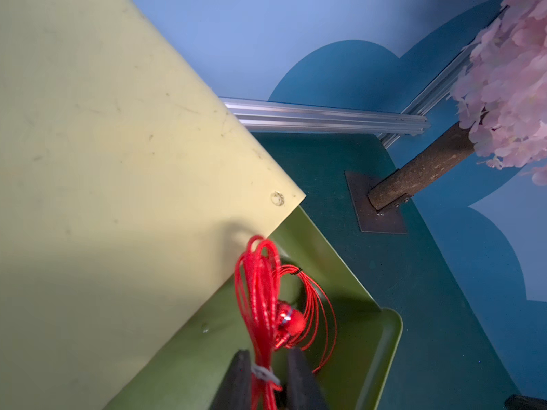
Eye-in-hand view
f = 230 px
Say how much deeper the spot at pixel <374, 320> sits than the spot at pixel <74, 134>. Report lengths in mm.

77mm behind.

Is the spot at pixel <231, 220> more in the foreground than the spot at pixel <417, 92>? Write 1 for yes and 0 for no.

1

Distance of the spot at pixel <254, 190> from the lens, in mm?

137mm or so.

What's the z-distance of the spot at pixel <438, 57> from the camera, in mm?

Looks like 505mm.

